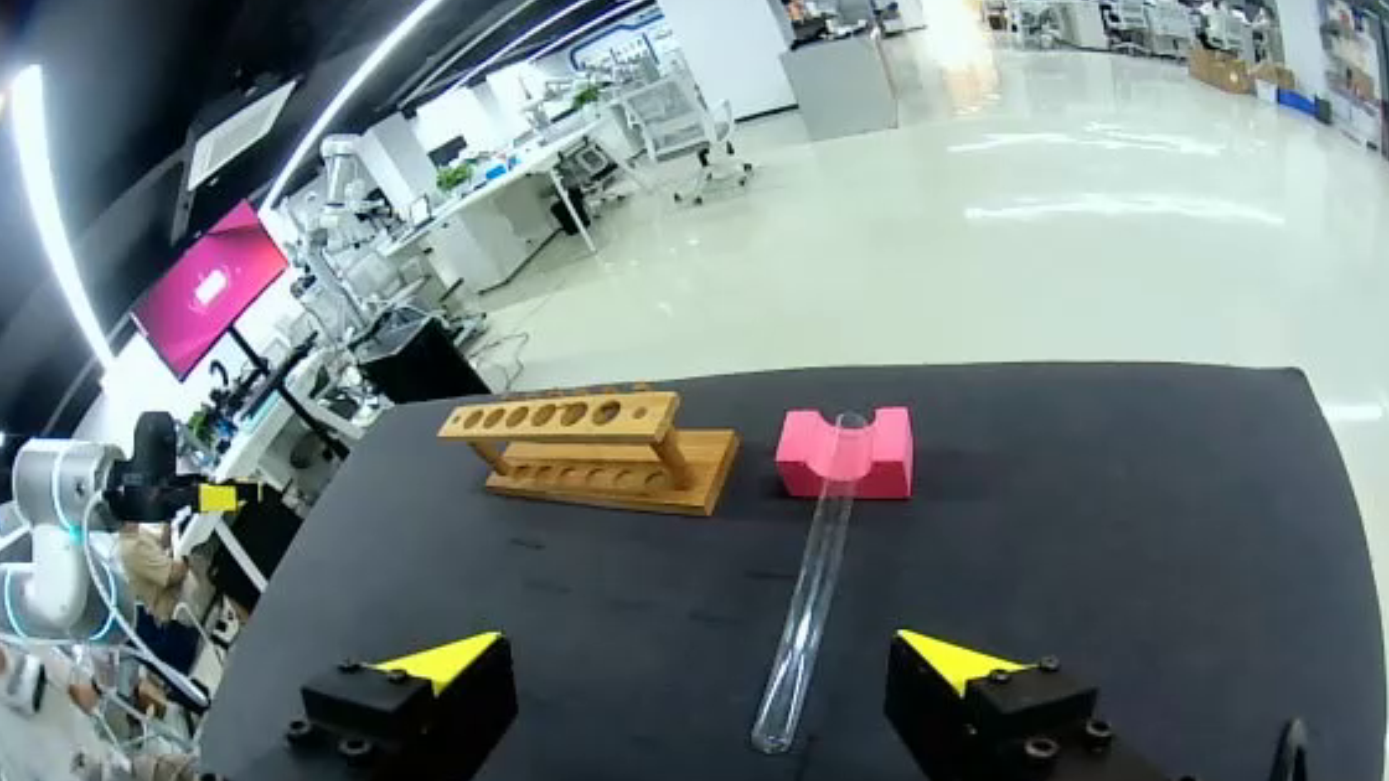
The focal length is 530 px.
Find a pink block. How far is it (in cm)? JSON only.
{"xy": [879, 464], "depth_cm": 29.0}
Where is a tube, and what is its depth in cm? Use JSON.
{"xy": [780, 710], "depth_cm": 24.9}
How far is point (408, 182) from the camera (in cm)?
495.3
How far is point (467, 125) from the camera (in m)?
5.101
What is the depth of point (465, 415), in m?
0.415
